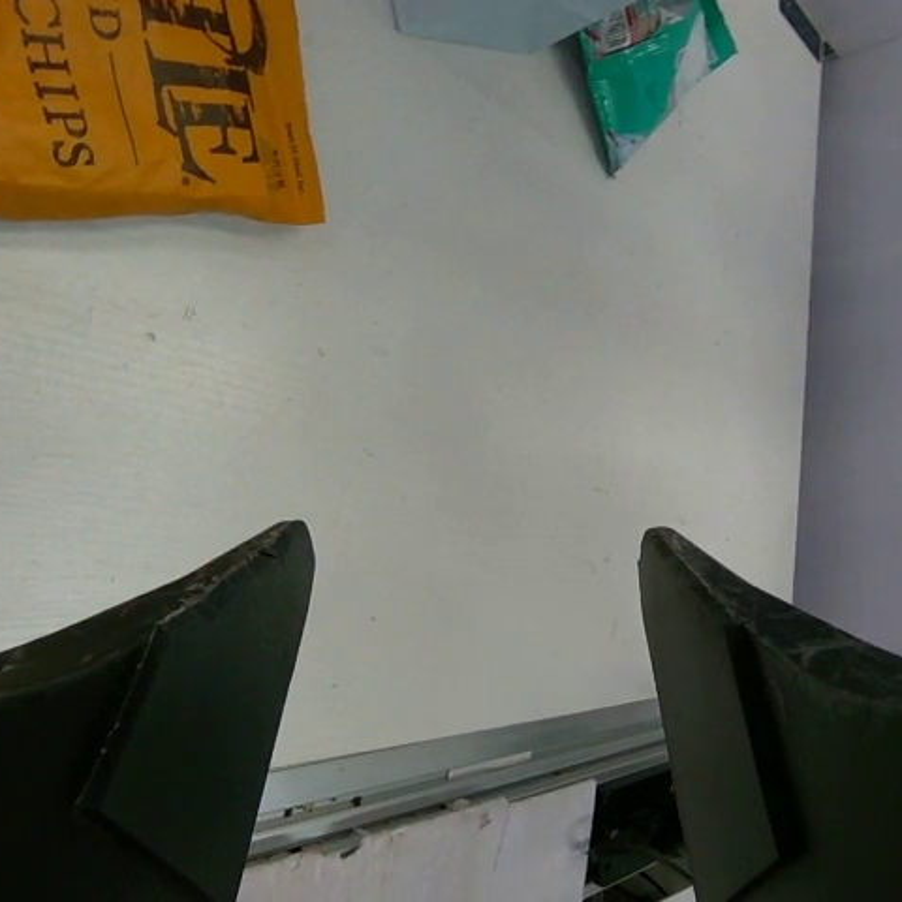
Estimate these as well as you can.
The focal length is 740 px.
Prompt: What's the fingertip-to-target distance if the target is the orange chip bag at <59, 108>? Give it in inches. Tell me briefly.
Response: Looks like 8.6 inches.

